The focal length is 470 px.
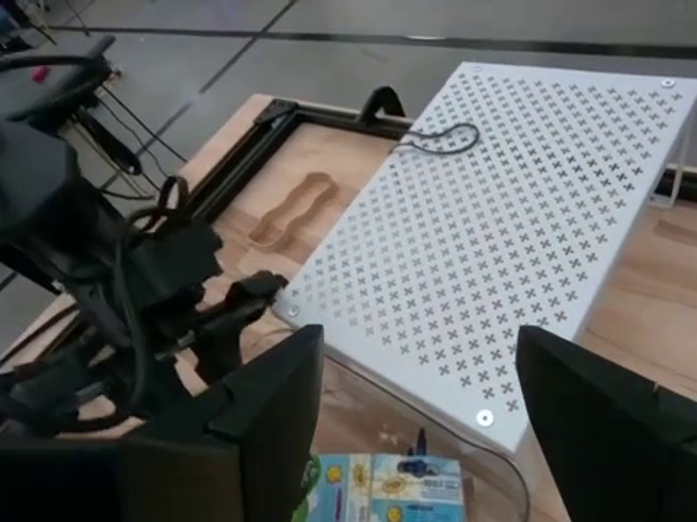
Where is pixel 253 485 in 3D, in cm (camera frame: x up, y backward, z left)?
(-3.1, -6.6, 1.3)

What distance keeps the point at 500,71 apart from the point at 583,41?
194.6 centimetres

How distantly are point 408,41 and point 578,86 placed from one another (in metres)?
2.407

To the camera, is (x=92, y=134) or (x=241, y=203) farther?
(x=92, y=134)

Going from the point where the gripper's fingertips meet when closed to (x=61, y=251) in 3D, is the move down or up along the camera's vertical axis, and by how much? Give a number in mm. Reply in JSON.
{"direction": "up", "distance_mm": 25}

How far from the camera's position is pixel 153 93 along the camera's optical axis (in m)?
3.474

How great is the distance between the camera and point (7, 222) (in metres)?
0.254

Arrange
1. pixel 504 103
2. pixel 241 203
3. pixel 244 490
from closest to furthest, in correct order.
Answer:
pixel 244 490 → pixel 504 103 → pixel 241 203

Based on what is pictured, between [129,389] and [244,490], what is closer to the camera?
[244,490]

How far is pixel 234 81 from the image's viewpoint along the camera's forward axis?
3.081 metres

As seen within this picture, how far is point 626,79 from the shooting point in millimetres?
376

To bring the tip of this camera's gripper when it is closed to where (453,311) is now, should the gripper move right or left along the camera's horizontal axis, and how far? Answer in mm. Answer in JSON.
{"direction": "right", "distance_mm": 56}

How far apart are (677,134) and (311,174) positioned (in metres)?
0.464

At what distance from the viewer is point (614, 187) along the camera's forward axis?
325 millimetres

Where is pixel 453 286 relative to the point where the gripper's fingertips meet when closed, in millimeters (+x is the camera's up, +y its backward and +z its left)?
(1, -224, -58)

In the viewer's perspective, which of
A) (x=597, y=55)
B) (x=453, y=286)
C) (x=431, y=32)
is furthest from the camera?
(x=431, y=32)

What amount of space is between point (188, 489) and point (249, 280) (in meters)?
0.317

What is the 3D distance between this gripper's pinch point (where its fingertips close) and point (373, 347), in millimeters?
225

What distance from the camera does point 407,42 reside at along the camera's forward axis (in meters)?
2.553

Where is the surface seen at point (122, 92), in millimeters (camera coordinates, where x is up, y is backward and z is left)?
(1307, -3724, 1739)

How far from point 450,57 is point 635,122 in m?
2.175

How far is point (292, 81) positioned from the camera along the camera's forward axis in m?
2.783

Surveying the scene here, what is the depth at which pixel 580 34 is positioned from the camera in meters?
2.028

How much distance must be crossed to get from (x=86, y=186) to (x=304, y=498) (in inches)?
11.51

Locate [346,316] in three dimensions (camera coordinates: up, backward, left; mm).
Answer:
(-42, -353, 1)

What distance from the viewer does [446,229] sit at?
1.193 feet
